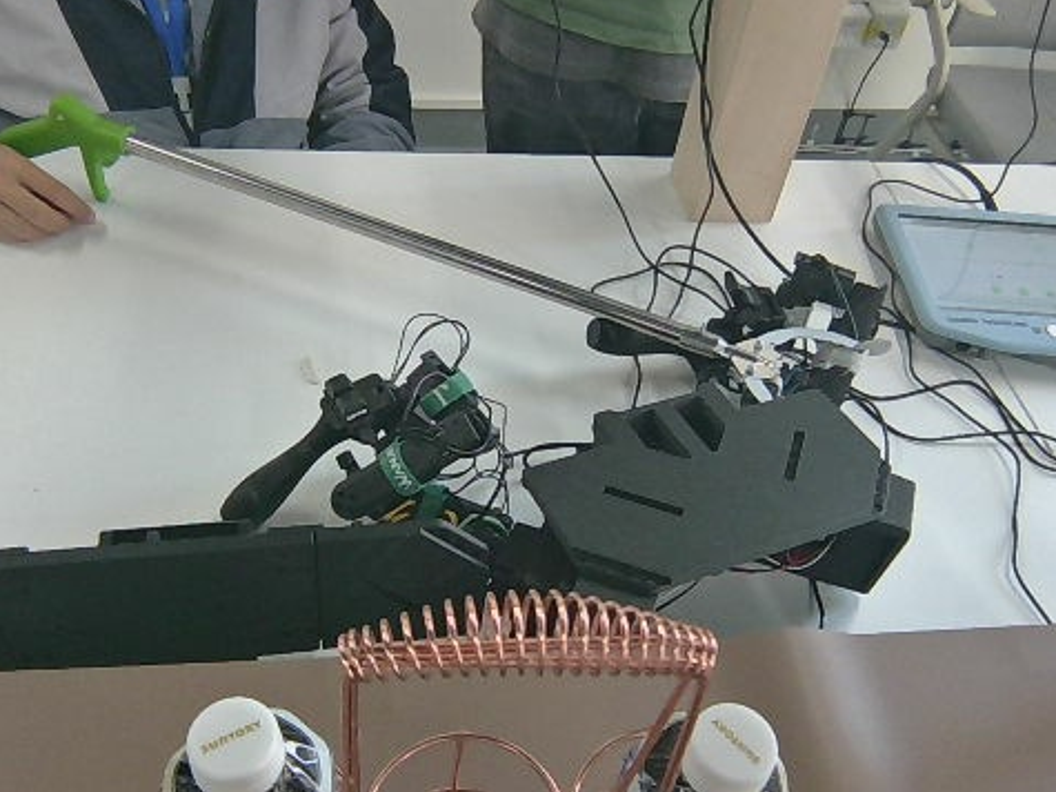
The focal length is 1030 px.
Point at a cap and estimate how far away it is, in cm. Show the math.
Position in the image: (236, 739)
Edge pixels: (187, 750), (283, 750)
Span in the image = 283 - 187 = 96 px
Physical span: about 2.9 cm
Depth = focal length * physical span / span in the image = 1030 * 2.9 / 96 = 31.1 cm
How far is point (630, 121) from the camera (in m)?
1.34
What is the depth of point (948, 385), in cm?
95.3
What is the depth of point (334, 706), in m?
0.57
